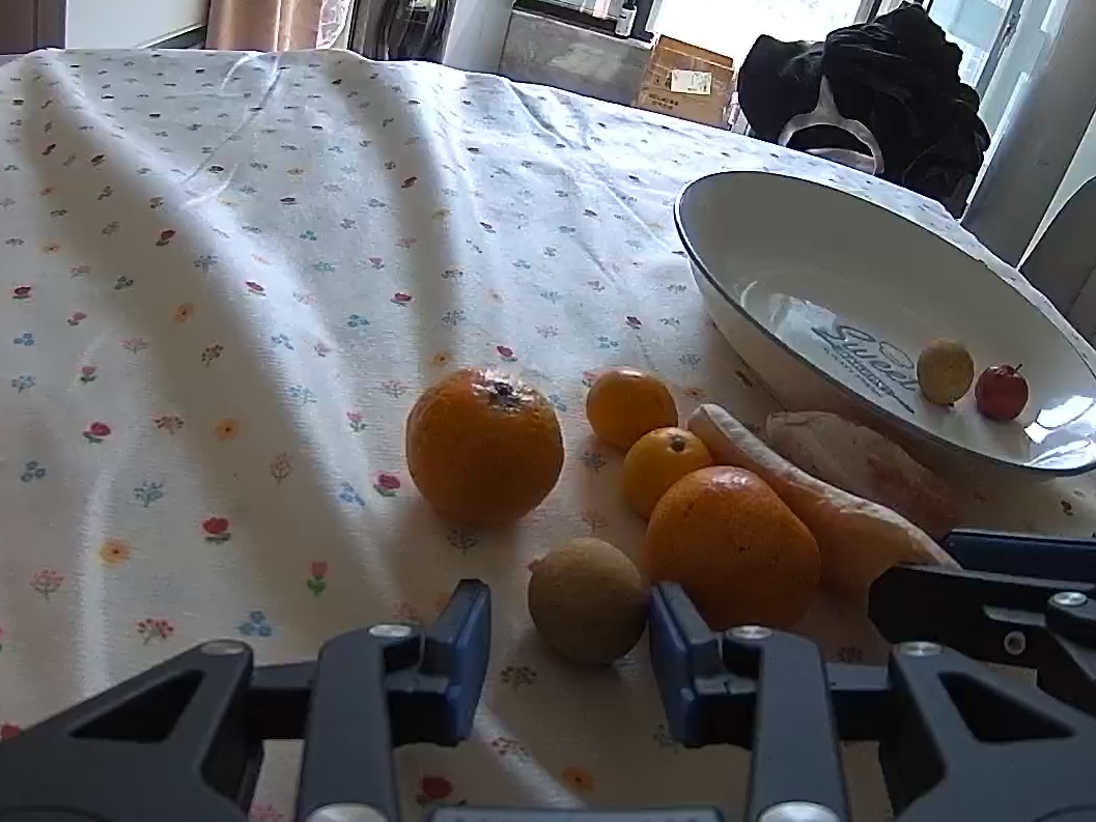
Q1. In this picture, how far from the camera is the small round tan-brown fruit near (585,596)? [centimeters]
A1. 15.8 centimeters

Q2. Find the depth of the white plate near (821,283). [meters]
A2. 0.350 meters

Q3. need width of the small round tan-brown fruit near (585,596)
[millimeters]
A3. 26 millimeters

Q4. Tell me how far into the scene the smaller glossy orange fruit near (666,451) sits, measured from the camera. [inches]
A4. 8.0 inches

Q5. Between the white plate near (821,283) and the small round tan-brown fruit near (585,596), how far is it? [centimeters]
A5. 24.6 centimeters

